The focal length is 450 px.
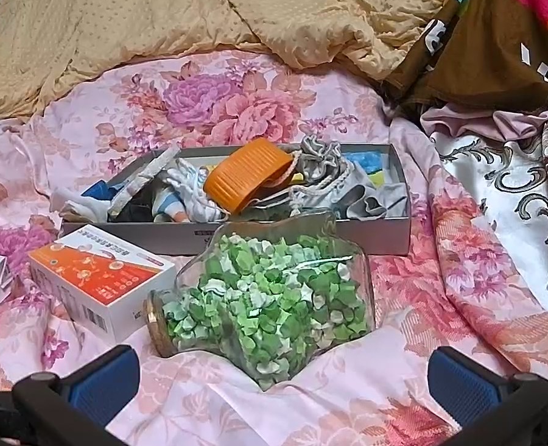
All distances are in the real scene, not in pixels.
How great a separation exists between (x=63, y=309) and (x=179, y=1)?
715mm

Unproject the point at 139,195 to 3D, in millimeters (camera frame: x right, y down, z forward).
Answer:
(-134, -28, 438)

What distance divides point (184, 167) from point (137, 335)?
197 mm

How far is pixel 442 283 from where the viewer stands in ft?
1.202

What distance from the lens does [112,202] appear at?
0.435 metres

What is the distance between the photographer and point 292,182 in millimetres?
443

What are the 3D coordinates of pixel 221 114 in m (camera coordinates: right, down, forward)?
(-0.085, -0.177, 0.725)

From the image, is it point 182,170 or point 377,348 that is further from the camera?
point 182,170

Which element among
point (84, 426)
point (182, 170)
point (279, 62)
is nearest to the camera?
point (84, 426)

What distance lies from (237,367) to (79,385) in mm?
205

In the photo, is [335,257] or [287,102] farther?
[287,102]

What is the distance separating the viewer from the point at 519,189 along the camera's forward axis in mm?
408

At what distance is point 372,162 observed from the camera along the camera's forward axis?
593 millimetres

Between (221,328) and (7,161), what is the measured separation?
18.13 inches

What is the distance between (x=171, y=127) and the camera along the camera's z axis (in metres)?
0.716

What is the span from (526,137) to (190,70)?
566 millimetres

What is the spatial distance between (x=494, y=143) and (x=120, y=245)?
0.467m

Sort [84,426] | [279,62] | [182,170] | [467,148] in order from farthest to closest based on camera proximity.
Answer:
1. [279,62]
2. [467,148]
3. [182,170]
4. [84,426]

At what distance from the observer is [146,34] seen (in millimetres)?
796

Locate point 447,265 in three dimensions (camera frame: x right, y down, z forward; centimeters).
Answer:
(15.0, 3.6, 37.1)

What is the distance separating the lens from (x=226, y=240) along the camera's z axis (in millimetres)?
368

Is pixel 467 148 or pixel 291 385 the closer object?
pixel 291 385

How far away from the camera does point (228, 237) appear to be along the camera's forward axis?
1.239ft
